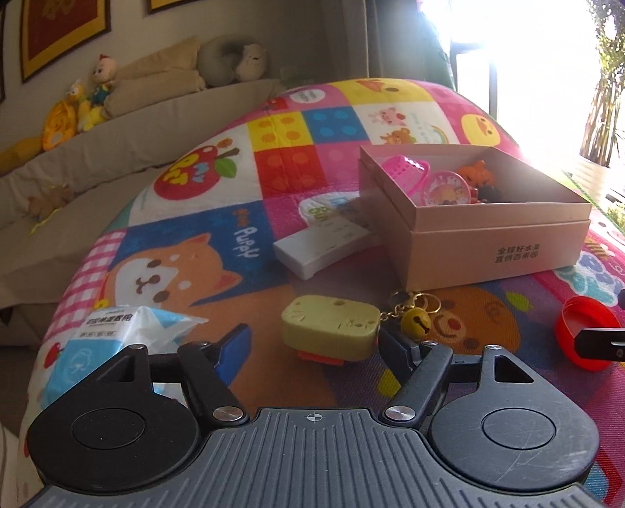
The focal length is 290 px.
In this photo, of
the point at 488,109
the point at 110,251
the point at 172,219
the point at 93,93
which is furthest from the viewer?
the point at 488,109

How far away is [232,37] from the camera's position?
100.3 cm

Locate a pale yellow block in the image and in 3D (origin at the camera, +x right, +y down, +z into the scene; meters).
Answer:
(330, 326), at (0.009, 0.036, 0.149)

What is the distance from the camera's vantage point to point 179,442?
0.048 meters

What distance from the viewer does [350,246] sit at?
0.832 feet

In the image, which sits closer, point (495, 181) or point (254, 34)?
point (495, 181)

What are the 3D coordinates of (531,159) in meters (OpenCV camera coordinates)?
(0.502, -0.227, 0.506)

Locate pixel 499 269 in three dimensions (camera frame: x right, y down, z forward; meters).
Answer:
(0.152, 0.009, 0.204)

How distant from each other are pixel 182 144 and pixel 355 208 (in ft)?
3.299

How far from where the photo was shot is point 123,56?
3.107 ft

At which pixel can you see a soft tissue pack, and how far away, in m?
(117, 336), 0.134 m

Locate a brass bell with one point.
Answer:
(416, 322)

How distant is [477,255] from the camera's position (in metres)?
0.195

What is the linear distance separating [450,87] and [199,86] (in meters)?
1.251

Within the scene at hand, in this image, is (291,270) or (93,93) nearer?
(291,270)

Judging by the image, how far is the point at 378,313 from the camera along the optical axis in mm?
149

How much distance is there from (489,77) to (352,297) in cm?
300.9

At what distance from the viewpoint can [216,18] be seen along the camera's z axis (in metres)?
0.975

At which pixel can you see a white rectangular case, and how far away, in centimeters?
(320, 248), 24.5 centimeters

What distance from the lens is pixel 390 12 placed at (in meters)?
0.762

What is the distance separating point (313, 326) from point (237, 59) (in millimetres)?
1310
